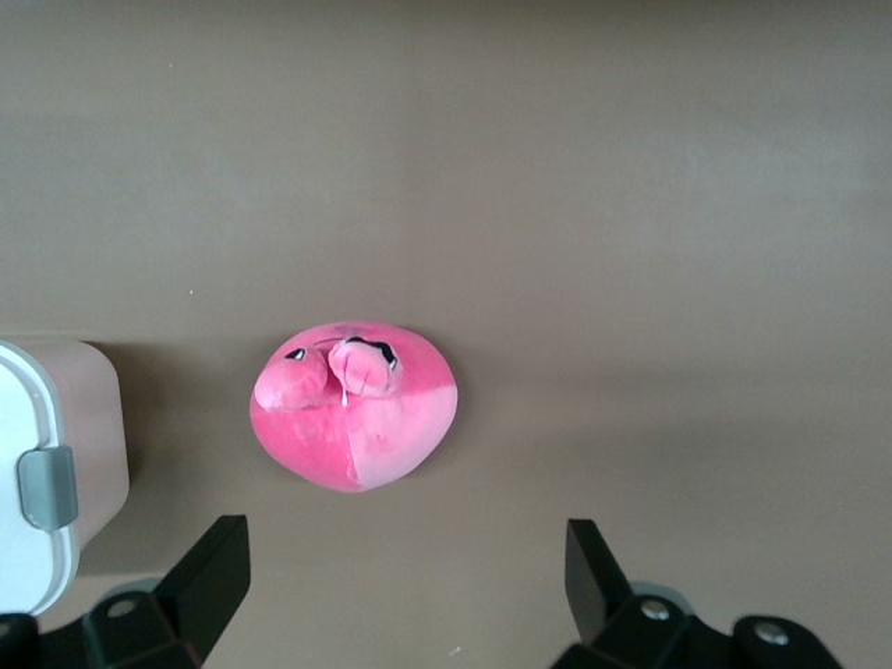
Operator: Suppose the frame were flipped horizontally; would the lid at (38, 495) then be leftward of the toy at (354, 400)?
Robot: no
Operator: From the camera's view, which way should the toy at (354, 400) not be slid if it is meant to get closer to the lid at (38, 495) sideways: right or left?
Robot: right
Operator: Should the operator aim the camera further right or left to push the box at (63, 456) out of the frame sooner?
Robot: right
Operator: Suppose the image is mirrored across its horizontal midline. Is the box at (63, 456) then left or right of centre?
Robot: left
